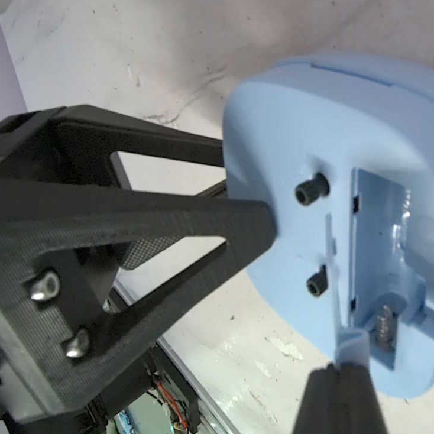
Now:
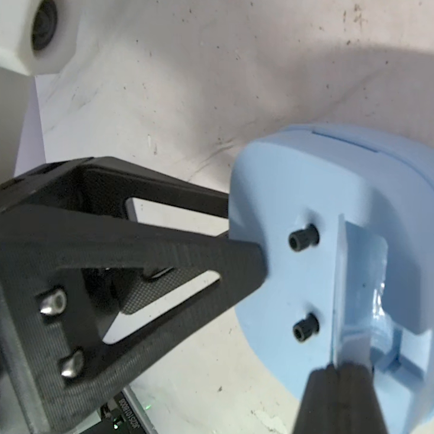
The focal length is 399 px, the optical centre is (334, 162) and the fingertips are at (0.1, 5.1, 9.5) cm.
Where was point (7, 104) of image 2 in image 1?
out of view
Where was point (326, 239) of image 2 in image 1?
[337, 190]
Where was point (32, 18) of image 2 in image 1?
out of view
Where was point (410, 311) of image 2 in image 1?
out of view
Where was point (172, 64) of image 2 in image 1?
out of view
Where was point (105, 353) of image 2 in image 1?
[111, 325]
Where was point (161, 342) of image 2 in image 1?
[170, 311]
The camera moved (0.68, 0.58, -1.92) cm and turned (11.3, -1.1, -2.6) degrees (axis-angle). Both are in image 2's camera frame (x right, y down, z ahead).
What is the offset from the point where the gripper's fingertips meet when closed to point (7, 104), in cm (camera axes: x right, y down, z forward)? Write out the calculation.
Match in image 1: out of view, so can't triangulate
Estimated depth ≈ 14.6 cm
Right of the camera = (x − centre x) × depth ÷ focal length = (7 − 334) × 14.6 ÷ 399 = -12.0 cm
Down from the camera = (y − centre y) × depth ÷ focal length = (104 − 162) × 14.6 ÷ 399 = -2.1 cm
Offset = (right, down, depth) − fingertips = (-12.0, -2.1, 14.6) − (0.1, 5.1, 9.5) = (-12.1, -7.2, 5.1) cm
Between the fingers? no
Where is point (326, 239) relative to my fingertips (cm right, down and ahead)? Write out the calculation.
Match in image 1: (337, 190)
Lens distortion: small, but non-square pixels can throw off triangulation
Estimated depth ≈ 12.0 cm
Right of the camera = (x − centre x) × depth ÷ focal length = (326 − 334) × 12.0 ÷ 399 = -0.2 cm
Down from the camera = (y − centre y) × depth ÷ focal length = (239 − 162) × 12.0 ÷ 399 = 2.3 cm
Offset = (right, down, depth) − fingertips = (-0.2, 2.3, 12.0) − (0.1, 5.1, 9.5) = (-0.3, -2.8, 2.5) cm
Between the fingers? no
